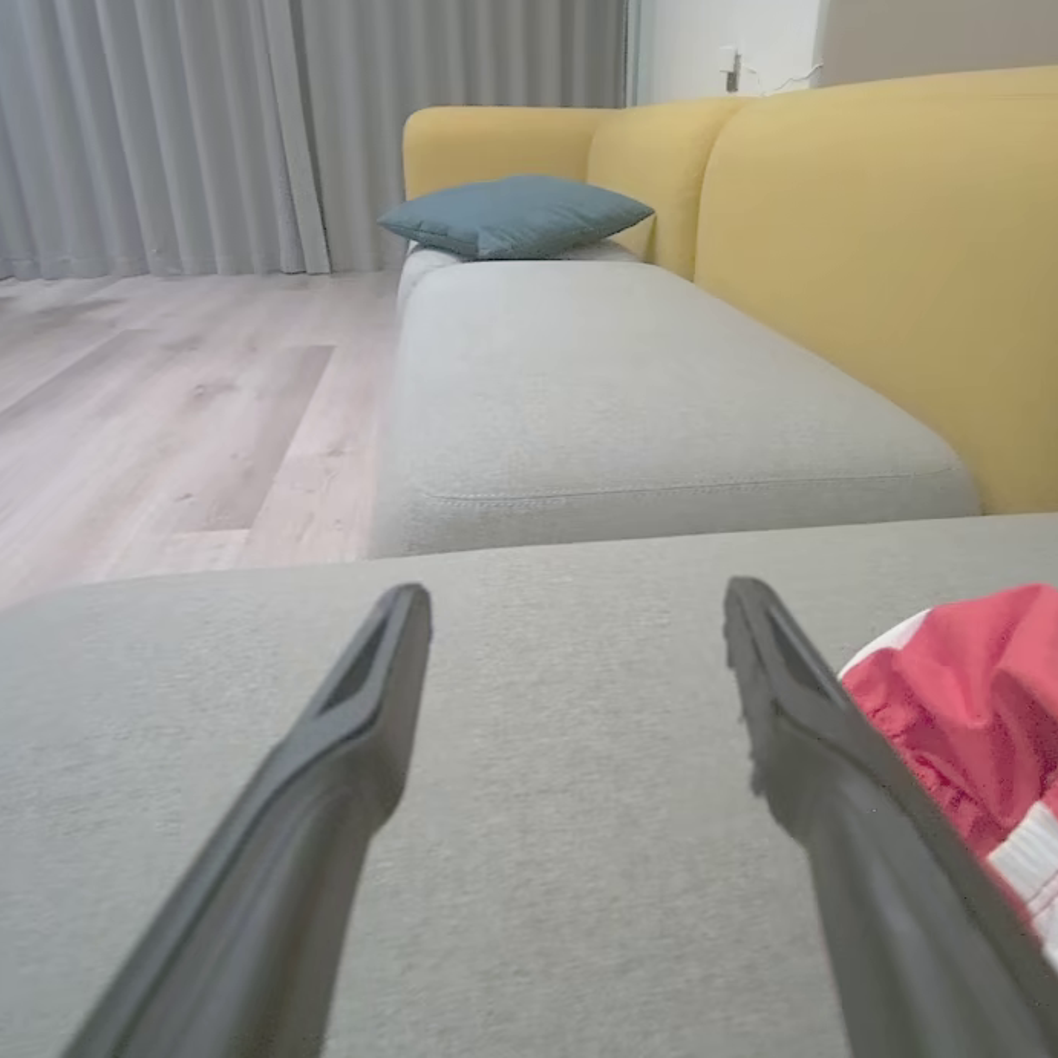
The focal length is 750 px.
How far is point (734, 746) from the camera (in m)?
0.30
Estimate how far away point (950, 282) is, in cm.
78.0
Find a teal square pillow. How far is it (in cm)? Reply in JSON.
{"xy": [529, 213], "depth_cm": 162.7}
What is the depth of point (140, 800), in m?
0.28
